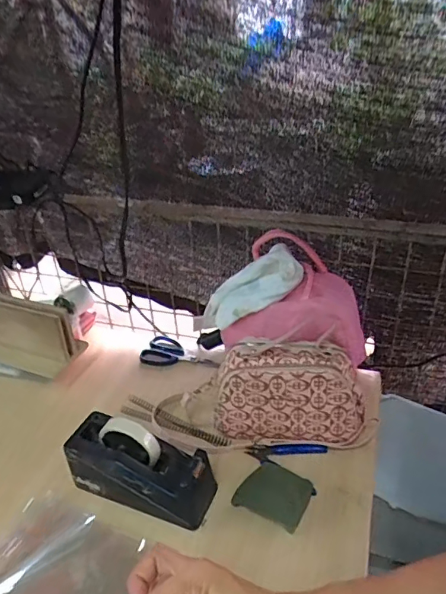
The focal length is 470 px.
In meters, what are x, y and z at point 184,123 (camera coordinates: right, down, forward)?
(-0.066, -0.300, 0.810)

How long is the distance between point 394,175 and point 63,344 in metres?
0.665

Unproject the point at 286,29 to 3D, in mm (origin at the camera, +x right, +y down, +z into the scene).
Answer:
(98, -413, 723)

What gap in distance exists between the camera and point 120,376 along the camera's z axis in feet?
3.063

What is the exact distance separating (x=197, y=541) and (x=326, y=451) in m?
0.241

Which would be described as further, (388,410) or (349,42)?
(388,410)

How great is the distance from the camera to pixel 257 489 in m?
0.661

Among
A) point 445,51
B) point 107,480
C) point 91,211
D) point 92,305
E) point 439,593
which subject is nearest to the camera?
point 439,593

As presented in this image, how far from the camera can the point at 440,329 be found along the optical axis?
35.00 inches

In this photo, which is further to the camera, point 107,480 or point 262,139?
point 262,139

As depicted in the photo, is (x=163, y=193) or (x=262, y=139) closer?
(x=262, y=139)

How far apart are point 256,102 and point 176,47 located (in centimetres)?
15.5

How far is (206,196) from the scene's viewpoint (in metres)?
0.868

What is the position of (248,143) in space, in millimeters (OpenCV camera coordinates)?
(43, -265, 807)

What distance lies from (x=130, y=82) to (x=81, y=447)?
1.930 feet

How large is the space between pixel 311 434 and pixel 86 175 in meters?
0.647

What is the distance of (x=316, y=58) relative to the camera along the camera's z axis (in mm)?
758

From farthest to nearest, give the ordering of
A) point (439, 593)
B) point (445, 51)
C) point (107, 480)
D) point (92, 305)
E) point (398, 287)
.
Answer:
point (92, 305), point (398, 287), point (445, 51), point (107, 480), point (439, 593)

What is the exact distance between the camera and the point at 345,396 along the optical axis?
2.299 feet

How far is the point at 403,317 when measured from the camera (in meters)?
0.894

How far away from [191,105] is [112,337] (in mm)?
574

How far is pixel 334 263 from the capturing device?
87.7cm

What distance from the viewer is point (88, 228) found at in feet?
3.202
